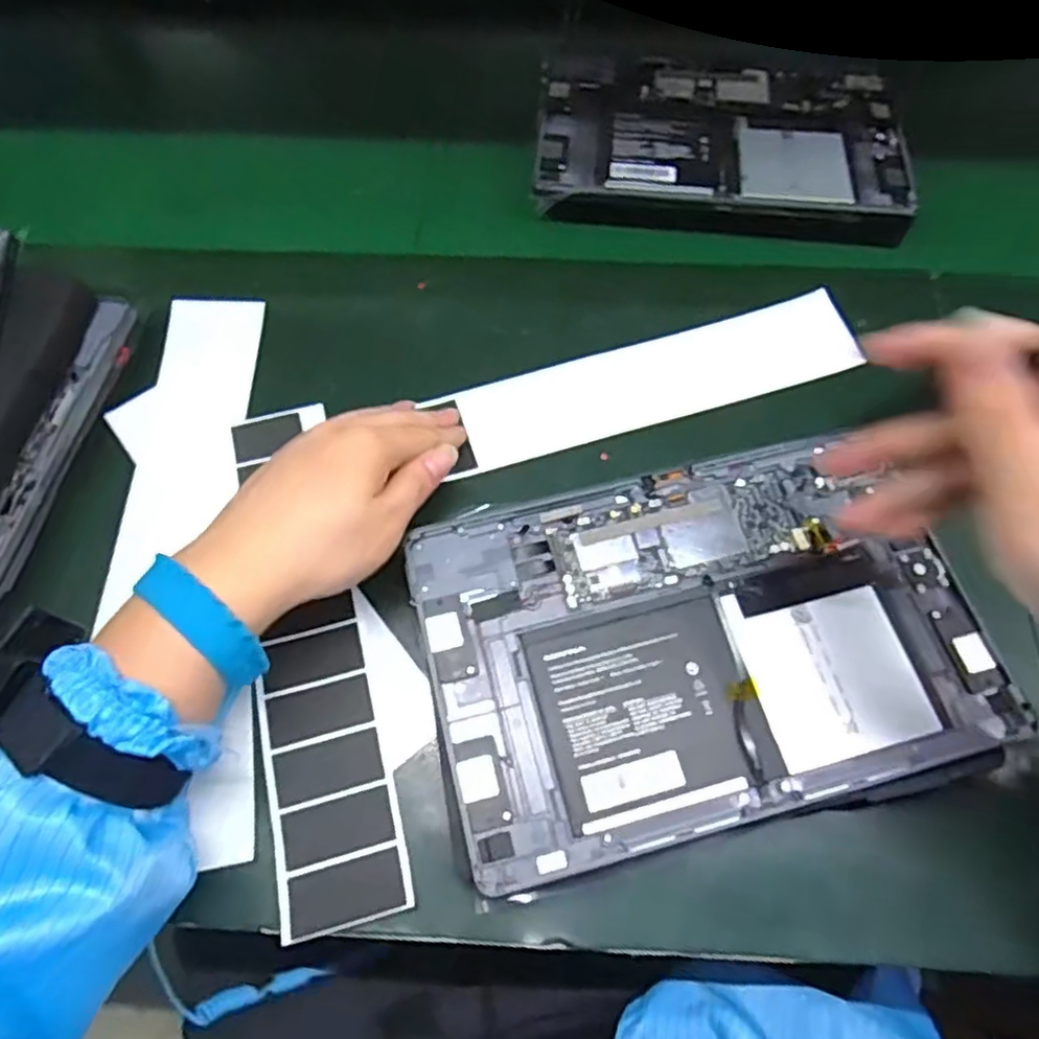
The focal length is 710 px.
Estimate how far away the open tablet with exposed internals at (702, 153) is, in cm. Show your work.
Opposite edges: (538, 135), (910, 163)
Physical span ≈ 26.2 cm
Span in the image = √((910 − 538)² + (163 − 135)²) = 373 px
Depth = focal length × physical span / span in the image = 710 × 26.2 / 373 = 49.9 cm
